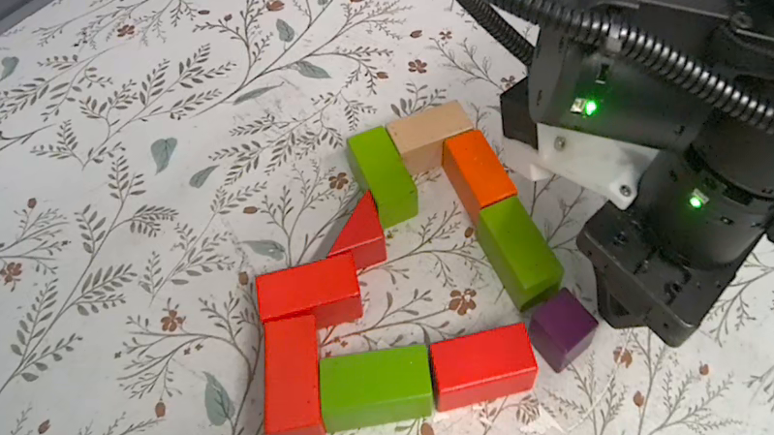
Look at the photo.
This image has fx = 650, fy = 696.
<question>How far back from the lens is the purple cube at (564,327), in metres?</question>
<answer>~0.391 metres</answer>
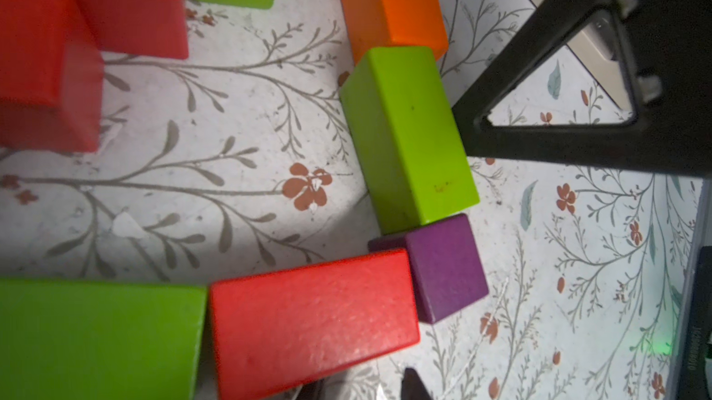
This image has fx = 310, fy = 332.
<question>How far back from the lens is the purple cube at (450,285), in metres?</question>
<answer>~0.104 metres</answer>
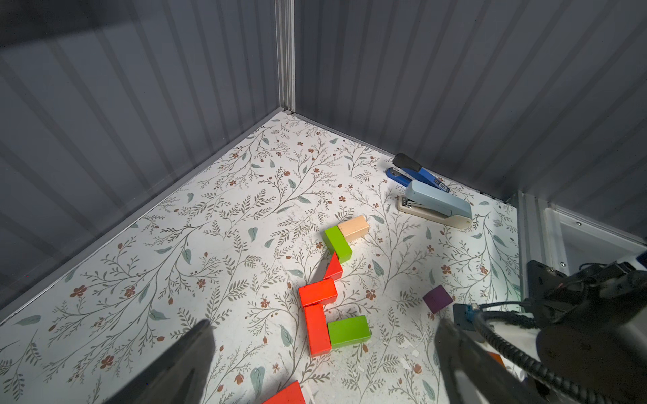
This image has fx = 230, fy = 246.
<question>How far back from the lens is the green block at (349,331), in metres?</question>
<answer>~0.332 metres</answer>
